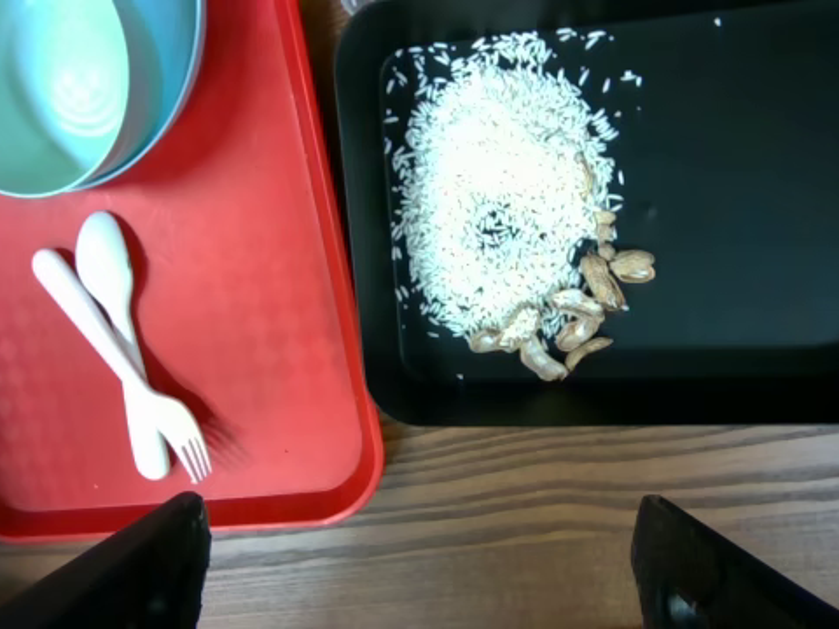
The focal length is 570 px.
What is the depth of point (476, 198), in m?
0.28
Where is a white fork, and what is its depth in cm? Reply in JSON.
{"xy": [170, 416], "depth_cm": 32.4}
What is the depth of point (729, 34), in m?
0.24
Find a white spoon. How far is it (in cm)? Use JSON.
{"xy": [104, 269], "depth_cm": 31.2}
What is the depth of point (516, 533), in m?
0.32
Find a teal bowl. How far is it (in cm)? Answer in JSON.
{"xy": [11, 67], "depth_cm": 29.6}
